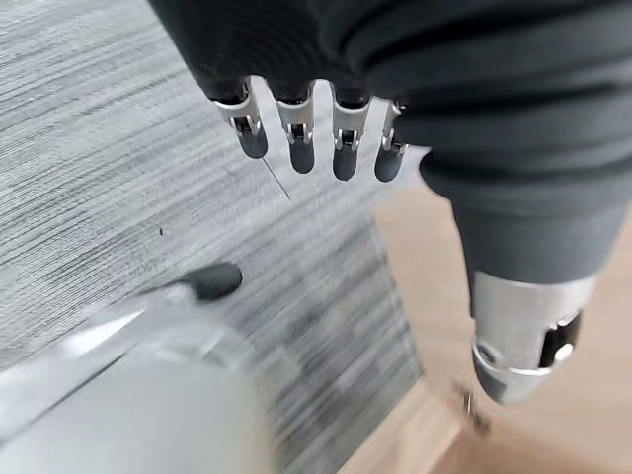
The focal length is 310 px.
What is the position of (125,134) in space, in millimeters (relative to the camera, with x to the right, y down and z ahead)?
(-361, -220, 572)

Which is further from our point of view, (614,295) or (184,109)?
(184,109)

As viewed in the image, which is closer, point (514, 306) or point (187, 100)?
point (514, 306)

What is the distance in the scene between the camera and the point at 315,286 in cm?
67.1

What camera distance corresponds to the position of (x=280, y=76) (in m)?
0.076

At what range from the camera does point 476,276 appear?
0.076m

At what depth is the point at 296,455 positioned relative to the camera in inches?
24.55

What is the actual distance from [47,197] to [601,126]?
69.6 cm

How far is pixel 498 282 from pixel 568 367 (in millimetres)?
460

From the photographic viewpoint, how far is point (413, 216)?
58.9 cm

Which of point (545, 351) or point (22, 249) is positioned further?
point (22, 249)

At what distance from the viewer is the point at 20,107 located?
52.1 cm

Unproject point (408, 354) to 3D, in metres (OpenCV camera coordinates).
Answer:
(0.200, 0.234, 0.736)

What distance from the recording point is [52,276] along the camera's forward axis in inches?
20.23

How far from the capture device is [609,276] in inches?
13.19

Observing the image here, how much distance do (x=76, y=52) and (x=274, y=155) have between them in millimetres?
388

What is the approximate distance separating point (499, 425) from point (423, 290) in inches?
10.67

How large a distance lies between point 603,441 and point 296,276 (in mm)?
527

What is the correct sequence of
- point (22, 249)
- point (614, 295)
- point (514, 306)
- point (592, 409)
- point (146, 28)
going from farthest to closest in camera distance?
point (146, 28) > point (22, 249) > point (592, 409) > point (614, 295) > point (514, 306)

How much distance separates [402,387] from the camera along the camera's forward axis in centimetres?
72.2

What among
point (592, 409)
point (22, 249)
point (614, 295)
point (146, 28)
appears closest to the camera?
point (614, 295)

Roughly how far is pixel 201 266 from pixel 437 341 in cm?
49.5

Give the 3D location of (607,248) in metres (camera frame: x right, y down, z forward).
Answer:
(0.054, -0.001, 0.059)
